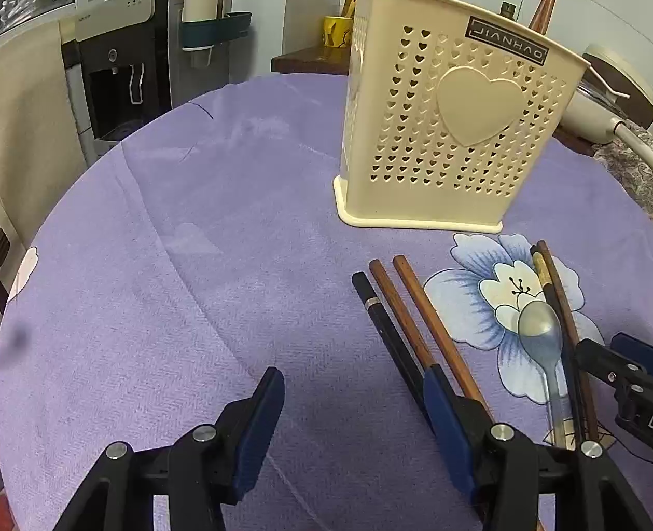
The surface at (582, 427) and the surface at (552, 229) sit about 185 mm from each other.
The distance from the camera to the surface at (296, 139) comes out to 288 mm.
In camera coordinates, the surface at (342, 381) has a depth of 139 mm.
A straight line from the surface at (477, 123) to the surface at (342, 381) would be 158 mm long.
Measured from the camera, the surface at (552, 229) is 237 mm away.
